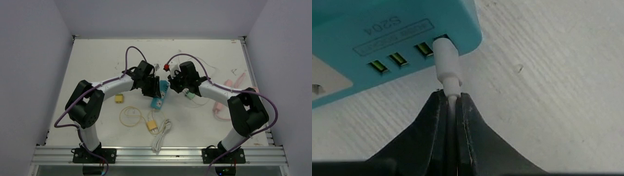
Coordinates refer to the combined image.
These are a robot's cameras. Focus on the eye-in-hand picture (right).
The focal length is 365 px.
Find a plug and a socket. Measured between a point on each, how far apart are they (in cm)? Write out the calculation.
Plug: pixel (448, 63), depth ~ 13.7 cm
Socket: pixel (373, 6), depth ~ 12.3 cm
Difference in the image plane ~ 3.2 cm
Depth difference = 13.7 - 12.3 = 1.4 cm
Straight-line distance = sqrt(difference in the image plane**2 + depth difference**2) = sqrt(3.2**2 + 1.4**2) = 3.5 cm
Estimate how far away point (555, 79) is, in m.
0.20
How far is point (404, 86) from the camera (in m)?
0.20
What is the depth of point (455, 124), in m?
0.11
